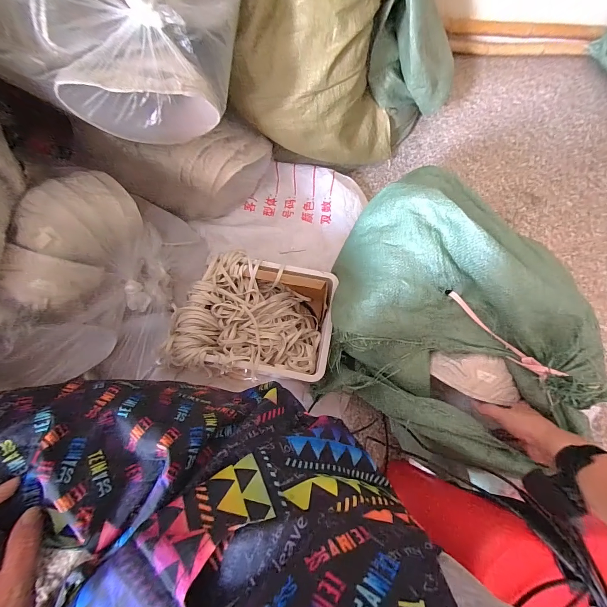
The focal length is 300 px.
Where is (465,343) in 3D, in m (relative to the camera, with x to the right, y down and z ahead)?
(0.281, 0.069, 0.519)

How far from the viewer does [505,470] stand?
47.5 cm

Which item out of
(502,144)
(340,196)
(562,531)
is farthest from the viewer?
(502,144)

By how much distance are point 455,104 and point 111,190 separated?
1.148 metres

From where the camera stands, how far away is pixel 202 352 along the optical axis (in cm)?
61.5

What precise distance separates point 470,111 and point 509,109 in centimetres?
14.0

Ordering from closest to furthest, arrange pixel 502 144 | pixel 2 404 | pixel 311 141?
1. pixel 2 404
2. pixel 311 141
3. pixel 502 144

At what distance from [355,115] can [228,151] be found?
0.379 metres

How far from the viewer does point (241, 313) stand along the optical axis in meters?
0.664

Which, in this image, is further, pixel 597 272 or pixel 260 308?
pixel 597 272

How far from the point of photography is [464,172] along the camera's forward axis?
97.2 centimetres

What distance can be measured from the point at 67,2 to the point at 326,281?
0.571 m

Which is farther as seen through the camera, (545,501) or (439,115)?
(439,115)

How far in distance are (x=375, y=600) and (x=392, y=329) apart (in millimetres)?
399

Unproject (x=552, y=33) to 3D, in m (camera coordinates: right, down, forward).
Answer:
(0.902, -0.978, 1.085)

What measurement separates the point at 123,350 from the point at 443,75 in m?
1.132

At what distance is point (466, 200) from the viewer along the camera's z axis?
554mm

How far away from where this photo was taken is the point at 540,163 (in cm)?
98.2

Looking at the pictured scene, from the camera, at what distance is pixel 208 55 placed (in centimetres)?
49.5

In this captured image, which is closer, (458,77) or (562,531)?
(562,531)

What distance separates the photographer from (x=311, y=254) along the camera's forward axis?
0.862m

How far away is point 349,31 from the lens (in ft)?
2.122

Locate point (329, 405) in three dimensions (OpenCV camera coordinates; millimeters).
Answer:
(61, 237, 696)
